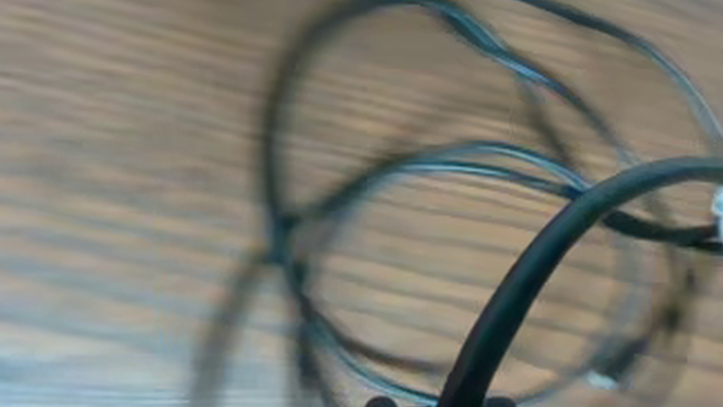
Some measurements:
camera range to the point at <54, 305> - 0.265 metres
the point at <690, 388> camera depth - 0.338 metres
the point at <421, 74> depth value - 0.305 metres
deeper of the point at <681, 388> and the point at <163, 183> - the point at <681, 388>
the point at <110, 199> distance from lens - 0.271 metres
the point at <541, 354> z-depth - 0.316 metres
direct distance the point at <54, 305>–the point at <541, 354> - 0.196 metres
